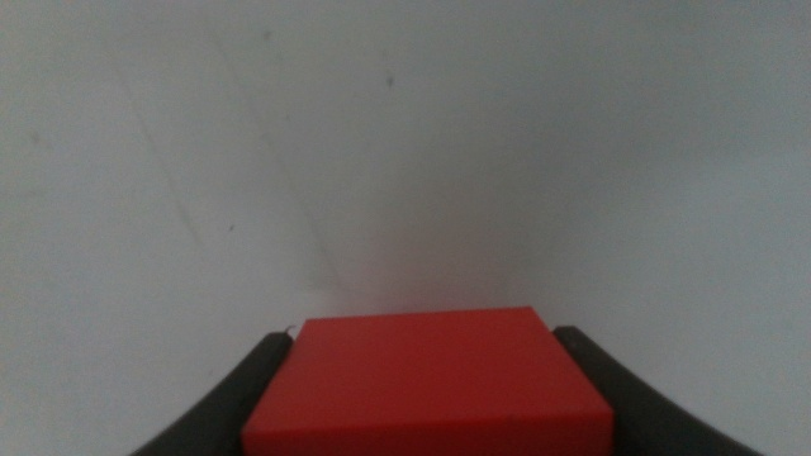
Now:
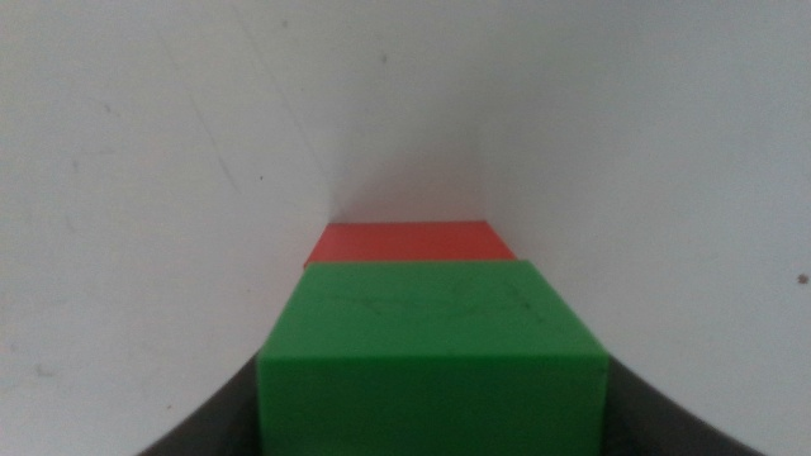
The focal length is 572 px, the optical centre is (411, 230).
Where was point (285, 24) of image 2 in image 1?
[267, 36]
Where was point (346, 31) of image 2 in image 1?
[343, 46]
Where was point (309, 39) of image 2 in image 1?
[297, 56]
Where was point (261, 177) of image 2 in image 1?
[232, 227]
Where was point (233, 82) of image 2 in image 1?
[199, 108]
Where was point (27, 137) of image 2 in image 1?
out of view
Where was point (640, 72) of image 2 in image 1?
[702, 102]
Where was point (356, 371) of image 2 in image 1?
moved
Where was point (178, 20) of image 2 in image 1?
[129, 29]
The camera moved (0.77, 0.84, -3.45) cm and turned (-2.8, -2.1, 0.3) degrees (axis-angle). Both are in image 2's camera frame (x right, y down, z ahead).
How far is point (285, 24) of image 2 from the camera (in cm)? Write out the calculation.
Same point in image 1: (267, 36)
Lens distortion: small
Without the rotation = (267, 36) rotated by (2.8, 2.1, -0.3) degrees = (286, 7)
Disparity in y = 7 - 24 = -17 px
Pixels from centre = 7 - 230 = -223 px
Depth = (focal length × move down - pixels from centre × move ahead) / disparity = (572 × 0.84 - (-223) × (-3.45)) / (-17) = (480.48 - 769.35) / (-17) = -288.87 / (-17) = 17.0 cm
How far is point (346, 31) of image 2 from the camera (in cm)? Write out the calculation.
Same point in image 1: (343, 46)
Lens distortion: small
Without the rotation = (343, 46) rotated by (2.8, 2.1, -0.3) degrees = (362, 16)
Disparity in x = 362 - 346 = 16 px
Pixels from centre = 362 - 411 = -49 px
Depth = (focal length × move right - pixels from centre × move ahead) / disparity = (572 × 0.77 - (-49) × (-3.45)) / 16 = (440.44 - 169.05) / 16 = 271.39 / 16 = 17.0 cm
